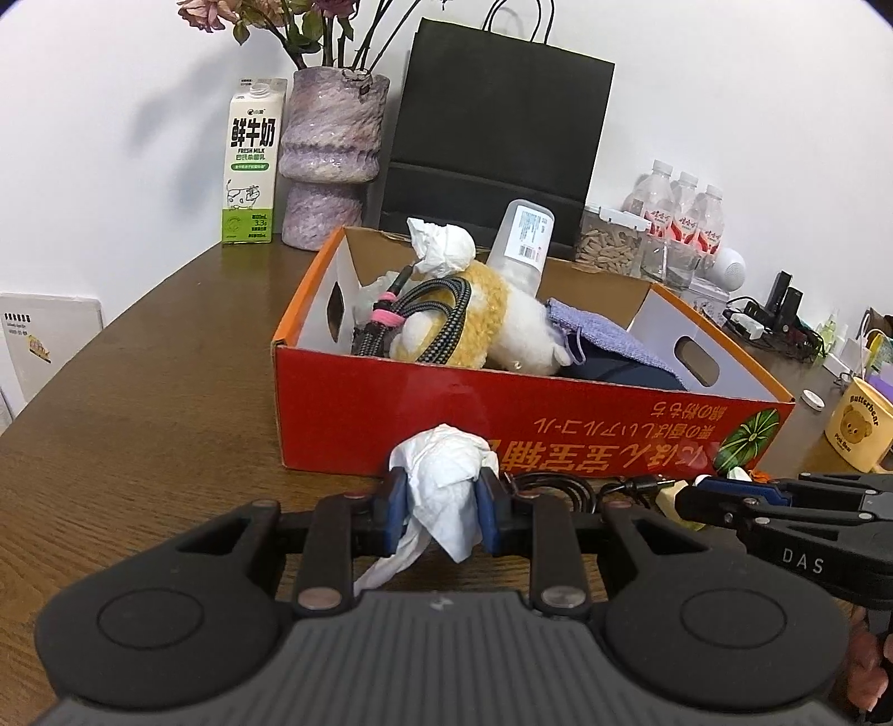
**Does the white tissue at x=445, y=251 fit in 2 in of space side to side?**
yes

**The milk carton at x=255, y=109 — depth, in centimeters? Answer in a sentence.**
The camera sees the milk carton at x=255, y=109 at a depth of 41.6 cm.

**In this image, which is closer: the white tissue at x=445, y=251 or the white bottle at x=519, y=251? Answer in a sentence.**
Of the white tissue at x=445, y=251 and the white bottle at x=519, y=251, the shallower in depth is the white tissue.

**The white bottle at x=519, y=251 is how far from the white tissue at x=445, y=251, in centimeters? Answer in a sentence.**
distance from the white tissue at x=445, y=251 to the white bottle at x=519, y=251 is roughly 8.1 cm

